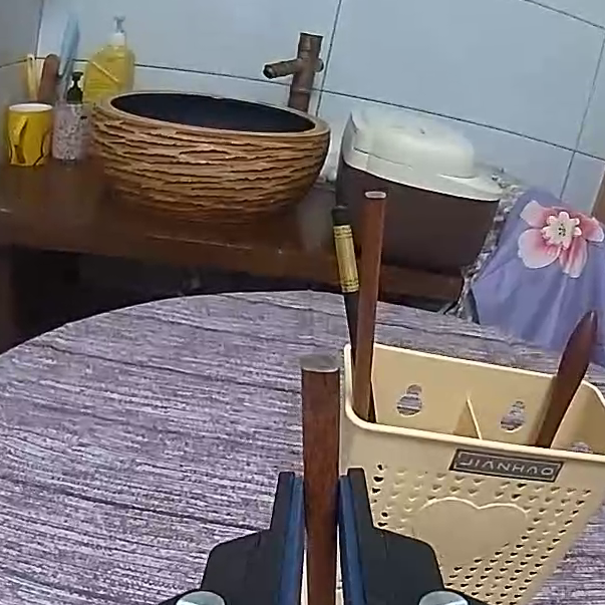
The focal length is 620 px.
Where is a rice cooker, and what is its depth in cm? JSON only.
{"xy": [439, 195], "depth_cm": 78.8}
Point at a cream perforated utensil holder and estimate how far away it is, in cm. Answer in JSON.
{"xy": [450, 467], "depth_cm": 26.0}
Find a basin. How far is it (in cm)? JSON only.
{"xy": [189, 155], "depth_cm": 78.9}
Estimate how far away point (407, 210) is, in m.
0.80
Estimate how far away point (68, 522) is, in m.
0.35
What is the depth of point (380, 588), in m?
0.08
